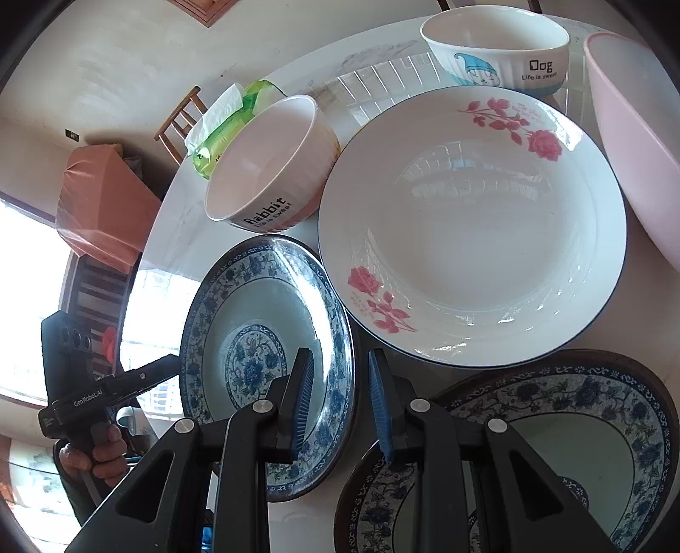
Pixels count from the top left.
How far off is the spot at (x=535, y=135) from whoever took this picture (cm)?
10.4 cm

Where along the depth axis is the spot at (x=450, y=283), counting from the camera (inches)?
5.1 in

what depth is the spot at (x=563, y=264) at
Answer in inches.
3.8 in

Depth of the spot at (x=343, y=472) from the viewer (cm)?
13.0 cm

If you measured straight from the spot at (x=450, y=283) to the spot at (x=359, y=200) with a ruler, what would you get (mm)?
74 mm

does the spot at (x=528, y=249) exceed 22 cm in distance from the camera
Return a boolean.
false

